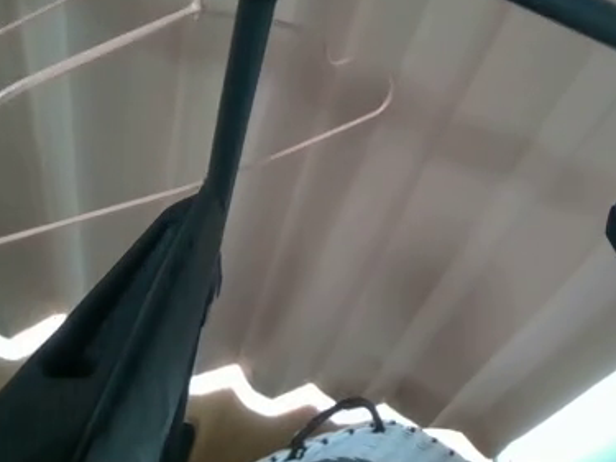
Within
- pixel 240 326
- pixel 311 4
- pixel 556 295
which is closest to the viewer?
pixel 311 4

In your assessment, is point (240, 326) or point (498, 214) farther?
point (240, 326)

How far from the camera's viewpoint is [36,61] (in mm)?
688

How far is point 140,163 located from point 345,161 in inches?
11.52

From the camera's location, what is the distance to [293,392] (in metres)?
1.163

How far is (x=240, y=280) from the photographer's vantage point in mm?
985

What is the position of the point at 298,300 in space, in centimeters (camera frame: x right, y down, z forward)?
(-1.4, 12.8, 100.6)

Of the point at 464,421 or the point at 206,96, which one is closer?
the point at 206,96

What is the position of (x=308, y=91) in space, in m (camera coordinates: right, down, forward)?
(0.002, -0.175, 0.680)

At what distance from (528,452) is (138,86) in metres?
0.991

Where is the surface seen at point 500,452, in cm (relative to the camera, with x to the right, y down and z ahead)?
(42.8, 49.5, 114.4)

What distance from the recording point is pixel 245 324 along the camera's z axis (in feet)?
3.550

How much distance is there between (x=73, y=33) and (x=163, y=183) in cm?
24.1

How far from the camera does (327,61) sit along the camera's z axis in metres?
0.646

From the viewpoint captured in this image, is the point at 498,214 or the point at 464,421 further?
the point at 464,421

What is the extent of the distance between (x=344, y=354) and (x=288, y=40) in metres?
0.643

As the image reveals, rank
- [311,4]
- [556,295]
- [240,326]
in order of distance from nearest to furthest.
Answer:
[311,4] → [556,295] → [240,326]

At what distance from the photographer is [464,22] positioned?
59.2 cm

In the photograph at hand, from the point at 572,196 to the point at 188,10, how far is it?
0.547m

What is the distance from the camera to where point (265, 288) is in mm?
992

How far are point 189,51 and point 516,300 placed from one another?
61.8cm

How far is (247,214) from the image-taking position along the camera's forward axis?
2.821ft

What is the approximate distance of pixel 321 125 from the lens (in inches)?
28.18
